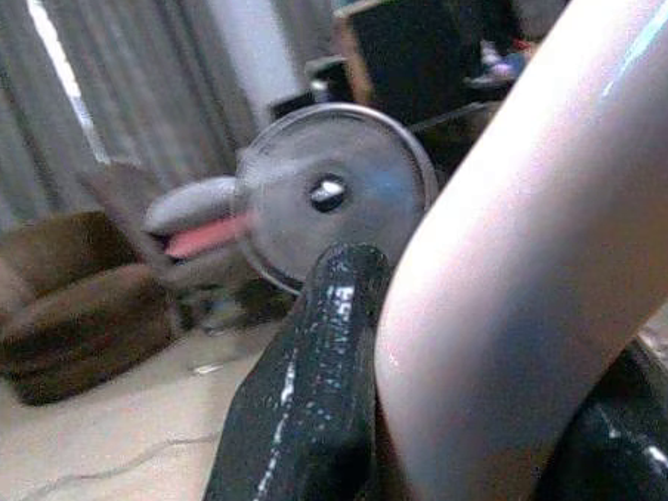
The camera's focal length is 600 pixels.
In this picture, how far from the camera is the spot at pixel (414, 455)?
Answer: The spot at pixel (414, 455) sits about 6.4 cm away.
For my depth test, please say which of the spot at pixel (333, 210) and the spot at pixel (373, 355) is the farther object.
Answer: The spot at pixel (333, 210) is more distant.
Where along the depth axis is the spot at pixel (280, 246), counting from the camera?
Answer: About 120.2 cm from the camera.
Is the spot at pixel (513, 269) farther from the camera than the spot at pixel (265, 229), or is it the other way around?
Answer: The spot at pixel (265, 229) is farther.
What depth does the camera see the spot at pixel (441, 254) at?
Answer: Estimated at 6.1 cm.
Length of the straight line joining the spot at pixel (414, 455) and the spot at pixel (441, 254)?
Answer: Looks like 2.1 cm.
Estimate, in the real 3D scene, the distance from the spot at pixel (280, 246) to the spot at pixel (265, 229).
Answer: Estimated: 4.5 cm.
